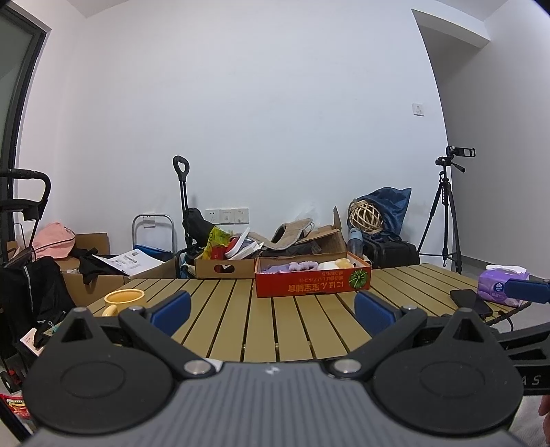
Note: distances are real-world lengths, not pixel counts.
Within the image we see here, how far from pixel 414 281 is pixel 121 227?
65.19 inches

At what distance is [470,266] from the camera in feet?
7.230

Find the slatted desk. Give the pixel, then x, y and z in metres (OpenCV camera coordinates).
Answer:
[303, 327], at (0.061, 0.201, 0.501)

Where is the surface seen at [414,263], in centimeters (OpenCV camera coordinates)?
(67.9, 16.6, 110.1)

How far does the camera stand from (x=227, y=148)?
4.803 ft

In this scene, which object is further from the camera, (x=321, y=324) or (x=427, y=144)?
(x=427, y=144)

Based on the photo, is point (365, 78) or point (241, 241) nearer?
point (241, 241)

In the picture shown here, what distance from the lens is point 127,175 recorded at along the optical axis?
146.9 cm

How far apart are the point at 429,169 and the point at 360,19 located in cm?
125.7

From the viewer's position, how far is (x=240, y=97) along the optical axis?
1439mm

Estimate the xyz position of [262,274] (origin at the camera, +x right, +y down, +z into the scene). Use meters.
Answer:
(-0.031, 0.121, 0.690)

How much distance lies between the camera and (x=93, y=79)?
1.401 meters

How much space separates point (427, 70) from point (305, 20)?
0.983m

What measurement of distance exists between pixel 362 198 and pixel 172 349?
1421 millimetres

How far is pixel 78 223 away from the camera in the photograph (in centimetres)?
148.3

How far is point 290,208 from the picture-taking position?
1.489 metres

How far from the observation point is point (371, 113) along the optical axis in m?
1.443

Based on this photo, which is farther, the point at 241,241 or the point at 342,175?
the point at 342,175
